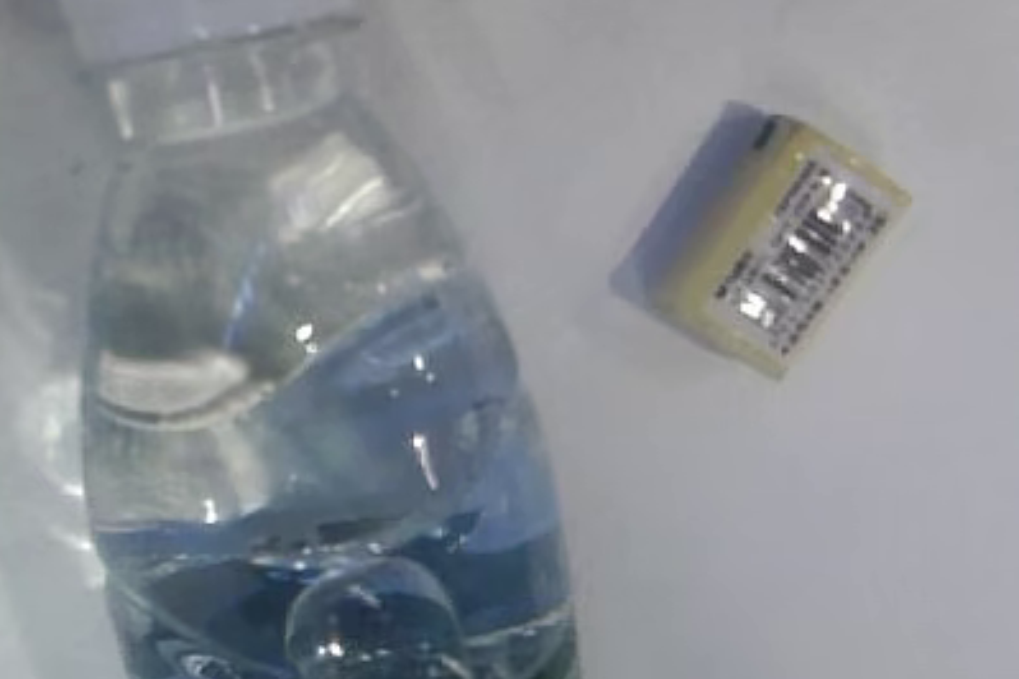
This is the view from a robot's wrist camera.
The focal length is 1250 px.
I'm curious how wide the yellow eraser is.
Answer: 28 mm.
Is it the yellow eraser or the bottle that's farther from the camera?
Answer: The yellow eraser.
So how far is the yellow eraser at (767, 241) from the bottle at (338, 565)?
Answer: 82 mm.
